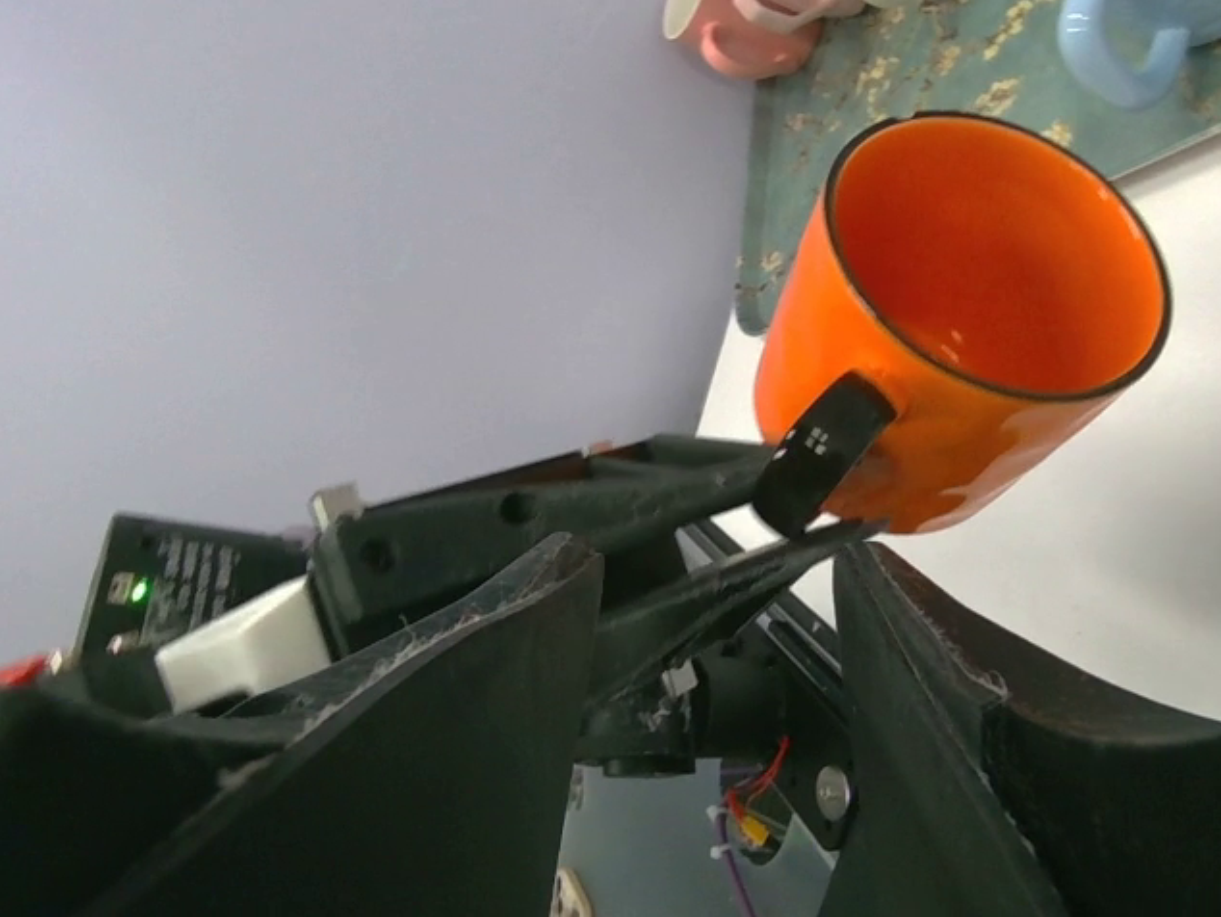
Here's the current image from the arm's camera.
<question>Real-world size check: is the mug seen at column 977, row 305 or the handle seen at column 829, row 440 larger?</question>
<answer>the mug</answer>
<question>In camera terms, the target is the mug seen at column 977, row 305: what left/right, up/down and forward/back move should the handle seen at column 829, row 440 make to get there? Give it in centimetres.</question>
<answer>5.0 cm to the right / 3.9 cm up / 6.2 cm forward</answer>
